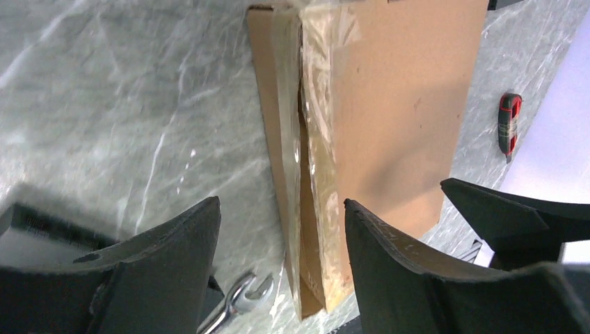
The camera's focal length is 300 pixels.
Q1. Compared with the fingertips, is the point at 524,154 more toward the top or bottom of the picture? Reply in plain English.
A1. The point at 524,154 is closer to the top edge than the fingertips.

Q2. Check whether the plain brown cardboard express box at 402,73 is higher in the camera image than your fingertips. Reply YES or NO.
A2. YES.

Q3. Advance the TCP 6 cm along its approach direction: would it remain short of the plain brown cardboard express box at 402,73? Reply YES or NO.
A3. YES

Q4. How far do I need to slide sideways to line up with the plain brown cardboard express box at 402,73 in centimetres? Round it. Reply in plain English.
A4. From here, 8 cm right.

